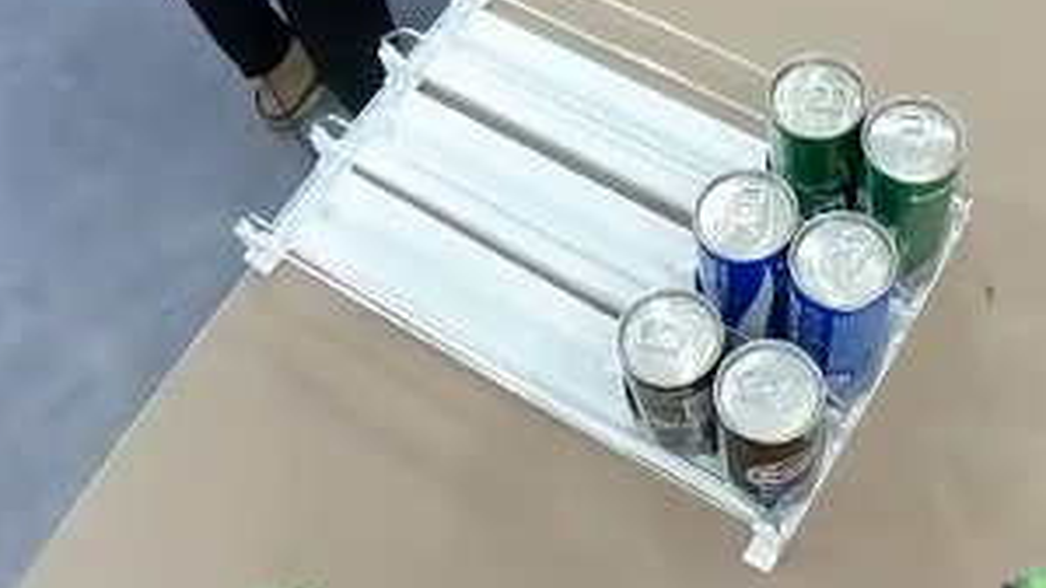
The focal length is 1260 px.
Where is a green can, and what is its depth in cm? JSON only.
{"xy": [918, 141], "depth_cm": 61.9}
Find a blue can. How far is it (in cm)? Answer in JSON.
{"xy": [746, 211], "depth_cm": 60.6}
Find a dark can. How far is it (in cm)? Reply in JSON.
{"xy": [771, 379], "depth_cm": 58.2}
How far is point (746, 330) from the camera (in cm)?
65.7
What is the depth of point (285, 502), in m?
0.695
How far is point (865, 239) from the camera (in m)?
0.594
